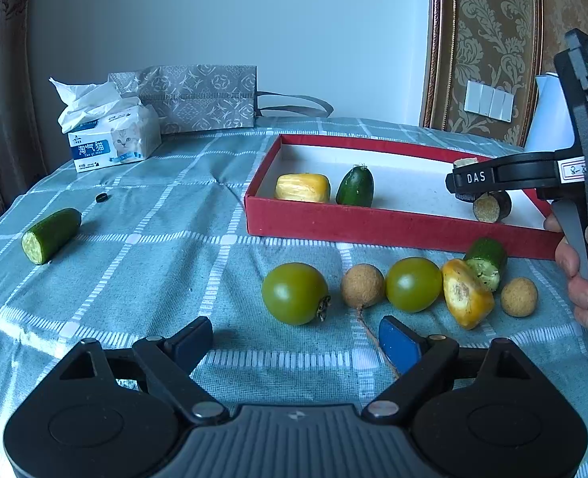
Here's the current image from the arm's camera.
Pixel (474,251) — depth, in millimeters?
Around 182 millimeters.
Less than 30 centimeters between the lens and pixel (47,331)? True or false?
true
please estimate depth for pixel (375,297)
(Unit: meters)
Around 0.165 meters.
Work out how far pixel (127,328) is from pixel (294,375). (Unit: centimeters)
It's about 10.2 centimeters.
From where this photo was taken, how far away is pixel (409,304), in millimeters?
The depth is 160 millimeters.
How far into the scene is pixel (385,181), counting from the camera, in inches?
Roughly 12.9 inches from the viewpoint.
